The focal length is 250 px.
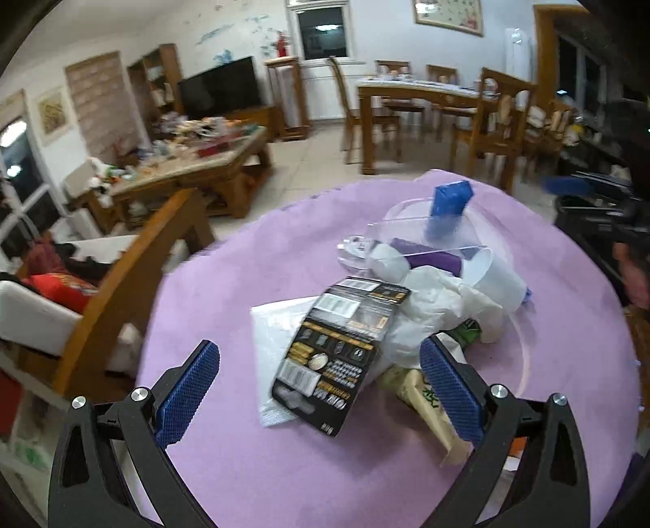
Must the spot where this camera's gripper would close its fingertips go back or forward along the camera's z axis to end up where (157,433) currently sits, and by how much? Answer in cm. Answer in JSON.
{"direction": "back", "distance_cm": 7.8}

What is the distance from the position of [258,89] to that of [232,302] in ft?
10.68

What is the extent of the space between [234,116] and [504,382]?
342.8cm

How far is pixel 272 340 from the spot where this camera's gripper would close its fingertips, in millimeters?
86

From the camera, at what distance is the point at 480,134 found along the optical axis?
1.30 meters

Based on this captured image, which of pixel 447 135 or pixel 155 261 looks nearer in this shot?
pixel 155 261

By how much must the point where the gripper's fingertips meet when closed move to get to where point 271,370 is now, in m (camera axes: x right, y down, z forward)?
(-0.038, 0.042, 0.055)

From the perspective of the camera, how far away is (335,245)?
272 millimetres

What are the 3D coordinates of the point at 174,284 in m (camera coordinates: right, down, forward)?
(-0.166, 0.014, 0.251)

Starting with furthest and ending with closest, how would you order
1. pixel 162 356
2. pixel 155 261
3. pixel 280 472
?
pixel 155 261 > pixel 162 356 > pixel 280 472

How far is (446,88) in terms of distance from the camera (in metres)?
1.25

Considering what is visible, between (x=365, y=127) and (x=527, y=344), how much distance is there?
184.9 cm

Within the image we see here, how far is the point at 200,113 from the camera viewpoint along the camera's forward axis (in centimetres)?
268.6

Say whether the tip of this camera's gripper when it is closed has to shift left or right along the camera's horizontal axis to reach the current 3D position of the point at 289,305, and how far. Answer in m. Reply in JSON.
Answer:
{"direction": "left", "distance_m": 0.027}

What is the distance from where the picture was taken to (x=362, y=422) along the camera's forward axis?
5.83 inches

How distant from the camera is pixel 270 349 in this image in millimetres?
198

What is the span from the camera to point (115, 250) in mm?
976

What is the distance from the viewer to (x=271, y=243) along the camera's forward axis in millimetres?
279

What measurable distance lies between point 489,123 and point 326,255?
197.0 cm

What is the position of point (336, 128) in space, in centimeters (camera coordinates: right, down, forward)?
(21.6, -190.9, 294.4)

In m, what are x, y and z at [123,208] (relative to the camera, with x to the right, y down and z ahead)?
(-1.768, -0.571, 1.695)

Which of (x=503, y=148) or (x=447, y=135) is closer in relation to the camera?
(x=503, y=148)

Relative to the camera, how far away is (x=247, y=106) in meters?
2.61

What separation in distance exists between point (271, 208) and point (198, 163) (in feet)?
1.97

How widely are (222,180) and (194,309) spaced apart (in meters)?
1.42

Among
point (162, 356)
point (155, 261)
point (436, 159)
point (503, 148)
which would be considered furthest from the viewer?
point (436, 159)

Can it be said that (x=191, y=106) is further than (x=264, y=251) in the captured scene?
Yes
